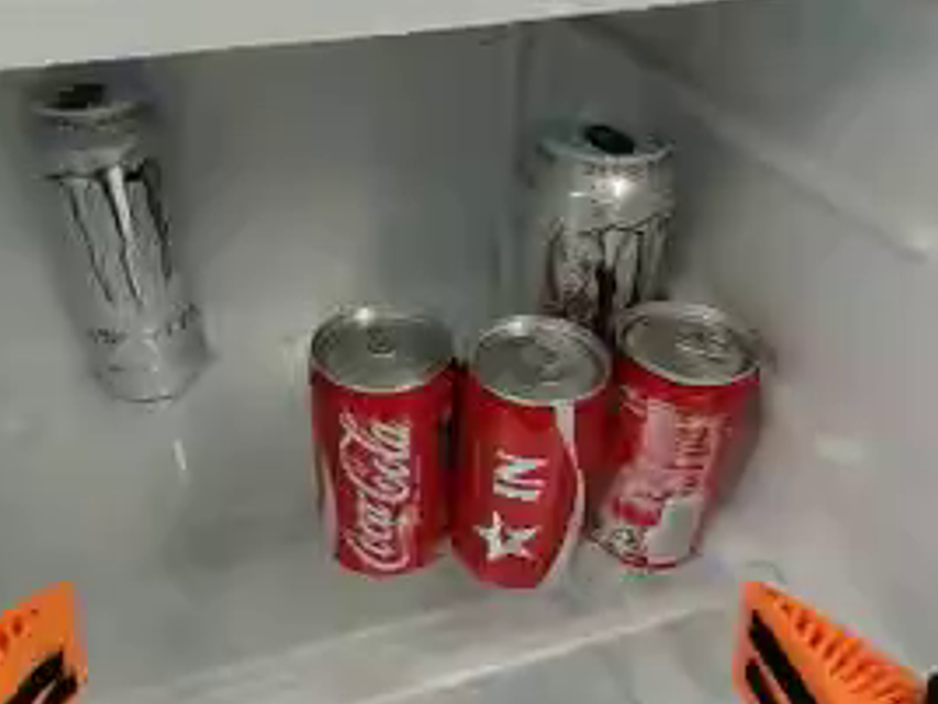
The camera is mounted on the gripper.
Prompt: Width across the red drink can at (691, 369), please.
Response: 0.056 m

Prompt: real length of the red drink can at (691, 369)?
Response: 0.109 m

